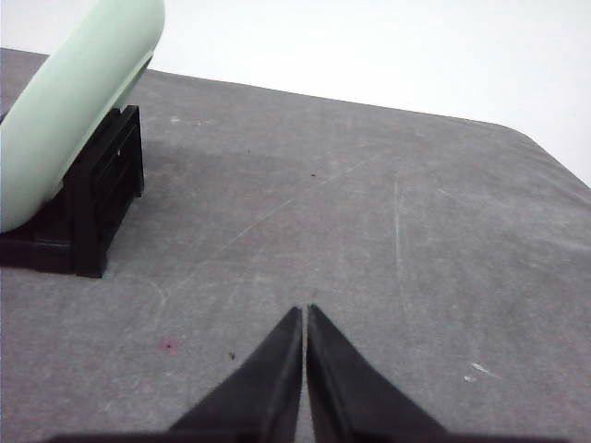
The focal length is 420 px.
<question>What's the z-distance of the tabletop at [369, 248] from the camera?</question>
<answer>14.1 inches</answer>
<question>Identify whichever of the point at [478, 377] and the point at [98, 108] lies farther from the camera.</question>
<answer>the point at [478, 377]</answer>
<question>Looking at this photo, is the point at [217, 384] or the point at [455, 100] farther from where the picture was taken?</question>
<answer>the point at [455, 100]</answer>
<question>How much is the distance from the point at [478, 377] to the tabletop at [369, 248]?</question>
<answer>5.2 inches</answer>
<question>What's the range from the camera to the point at [576, 368]?</question>
<answer>11.1 inches</answer>
<question>Estimate depth: the point at [90, 202].</question>
<answer>9.8 inches</answer>
